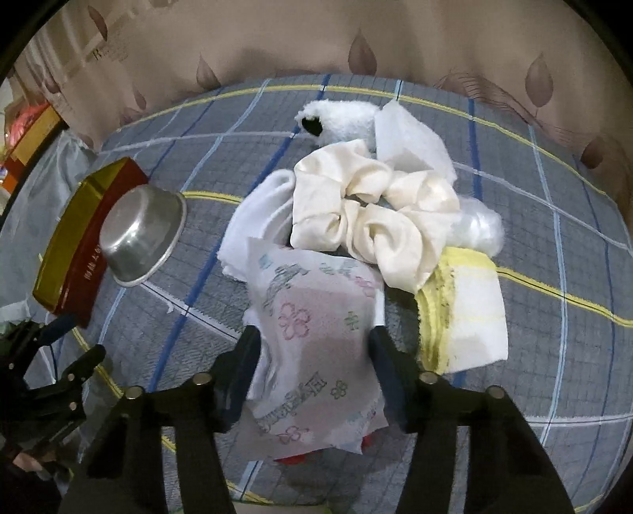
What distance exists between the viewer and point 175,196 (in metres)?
0.238

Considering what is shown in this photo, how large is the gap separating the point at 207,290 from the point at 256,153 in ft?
0.534

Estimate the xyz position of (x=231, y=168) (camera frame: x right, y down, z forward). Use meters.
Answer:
(-0.093, -0.111, 0.243)

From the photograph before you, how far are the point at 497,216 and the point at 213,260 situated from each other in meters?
0.230

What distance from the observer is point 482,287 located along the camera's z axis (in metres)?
0.123

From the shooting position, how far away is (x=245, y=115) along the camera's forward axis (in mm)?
291

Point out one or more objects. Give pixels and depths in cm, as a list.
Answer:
- white socks [253,225]: 14.9 cm
- cream scrunchie [372,214]: 11.7 cm
- flower-printed tissue pack [313,336]: 10.3 cm
- yellow-trimmed towel [463,308]: 11.7 cm

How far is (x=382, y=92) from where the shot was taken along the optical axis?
254 millimetres

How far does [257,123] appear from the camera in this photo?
0.277 m

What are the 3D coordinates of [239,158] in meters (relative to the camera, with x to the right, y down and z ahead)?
(-0.086, -0.125, 0.249)

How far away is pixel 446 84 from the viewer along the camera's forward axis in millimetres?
235

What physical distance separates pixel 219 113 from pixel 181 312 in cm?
31.9

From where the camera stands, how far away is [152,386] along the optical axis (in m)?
0.151

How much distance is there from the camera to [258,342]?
0.344ft

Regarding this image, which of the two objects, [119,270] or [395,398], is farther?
[119,270]

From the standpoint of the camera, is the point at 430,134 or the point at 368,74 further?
the point at 368,74

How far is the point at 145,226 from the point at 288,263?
169mm

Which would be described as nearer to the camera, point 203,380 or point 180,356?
point 203,380
